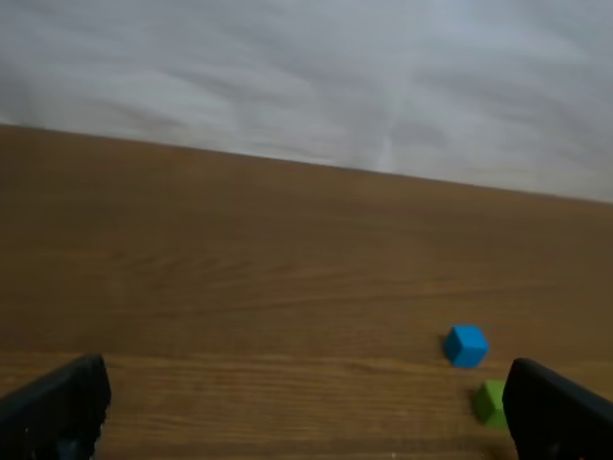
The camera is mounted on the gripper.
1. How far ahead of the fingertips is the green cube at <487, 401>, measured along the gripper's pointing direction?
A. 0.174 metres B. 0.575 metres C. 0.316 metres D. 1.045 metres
A. 0.174 metres
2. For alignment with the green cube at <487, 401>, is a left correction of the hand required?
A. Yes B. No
B. No
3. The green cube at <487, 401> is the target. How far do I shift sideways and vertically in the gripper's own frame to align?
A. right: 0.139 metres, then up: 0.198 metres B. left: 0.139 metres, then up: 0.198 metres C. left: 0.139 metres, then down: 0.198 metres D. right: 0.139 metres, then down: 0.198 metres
D. right: 0.139 metres, then down: 0.198 metres
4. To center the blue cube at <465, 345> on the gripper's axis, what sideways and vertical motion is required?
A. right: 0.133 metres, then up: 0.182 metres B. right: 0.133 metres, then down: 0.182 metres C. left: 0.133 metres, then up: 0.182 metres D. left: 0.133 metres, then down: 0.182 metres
B. right: 0.133 metres, then down: 0.182 metres
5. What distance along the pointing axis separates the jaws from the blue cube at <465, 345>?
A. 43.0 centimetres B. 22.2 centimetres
B. 22.2 centimetres
